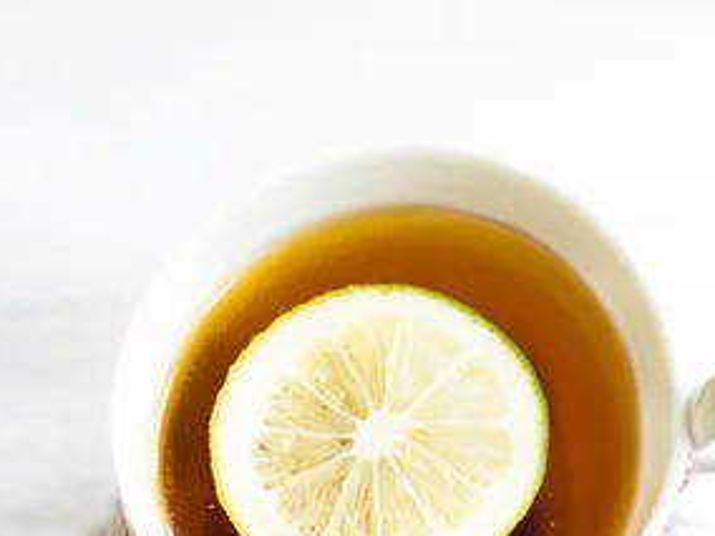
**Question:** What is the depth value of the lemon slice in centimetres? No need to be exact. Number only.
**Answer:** 41

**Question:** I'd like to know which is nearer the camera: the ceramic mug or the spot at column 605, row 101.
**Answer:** ceramic mug

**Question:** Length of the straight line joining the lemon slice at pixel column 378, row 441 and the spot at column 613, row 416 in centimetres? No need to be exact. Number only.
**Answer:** 4

